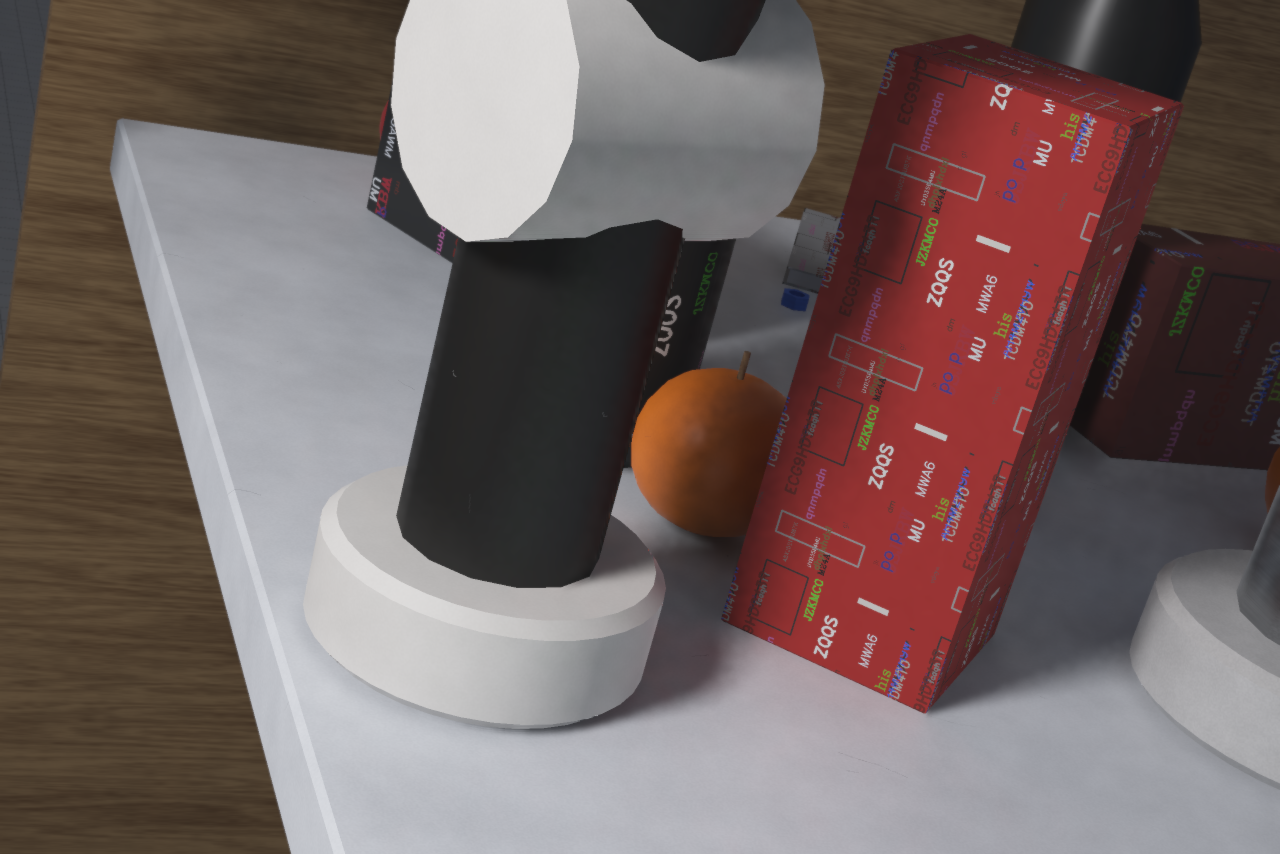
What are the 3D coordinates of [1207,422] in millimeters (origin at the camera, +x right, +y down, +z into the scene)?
(260, -2, 891)

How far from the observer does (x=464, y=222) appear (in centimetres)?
50.0

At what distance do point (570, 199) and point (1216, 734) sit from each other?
0.30 m

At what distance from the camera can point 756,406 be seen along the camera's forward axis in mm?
667

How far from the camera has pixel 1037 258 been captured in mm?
558

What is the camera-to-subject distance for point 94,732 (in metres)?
1.51

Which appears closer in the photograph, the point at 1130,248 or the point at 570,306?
the point at 570,306

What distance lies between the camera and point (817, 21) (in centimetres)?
144.7

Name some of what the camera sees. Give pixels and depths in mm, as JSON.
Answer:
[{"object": "nut", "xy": [795, 299], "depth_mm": 965}]

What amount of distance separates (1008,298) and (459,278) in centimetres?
16.1

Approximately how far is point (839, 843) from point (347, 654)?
0.14m

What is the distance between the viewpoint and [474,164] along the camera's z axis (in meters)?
0.49

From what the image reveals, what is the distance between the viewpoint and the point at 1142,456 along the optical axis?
0.89 metres

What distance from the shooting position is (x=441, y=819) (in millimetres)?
492

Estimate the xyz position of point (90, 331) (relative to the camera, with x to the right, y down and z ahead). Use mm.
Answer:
(-388, -67, 1372)

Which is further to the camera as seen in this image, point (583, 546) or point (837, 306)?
point (837, 306)

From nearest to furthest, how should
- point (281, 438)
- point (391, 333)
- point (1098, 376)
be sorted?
point (281, 438)
point (391, 333)
point (1098, 376)

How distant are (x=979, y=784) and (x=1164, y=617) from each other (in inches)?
4.51
